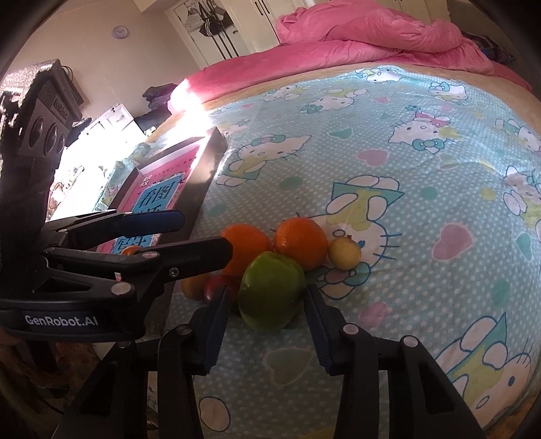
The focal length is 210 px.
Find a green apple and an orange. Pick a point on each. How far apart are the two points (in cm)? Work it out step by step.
Green apple: at (273, 284), depth: about 10.8 cm
Orange: at (299, 238), depth: about 13.1 cm
Difference across the image: about 2.9 cm
Depth difference = 13.1 - 10.8 = 2.3 cm
Straight-line distance = sqrt(difference across the image^2 + depth difference^2) = sqrt(2.9^2 + 2.3^2) = 3.7 cm
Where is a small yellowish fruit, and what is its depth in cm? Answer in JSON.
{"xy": [344, 252], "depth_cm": 12.8}
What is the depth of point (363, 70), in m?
0.31
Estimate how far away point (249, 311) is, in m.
0.11
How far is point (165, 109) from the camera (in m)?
1.48
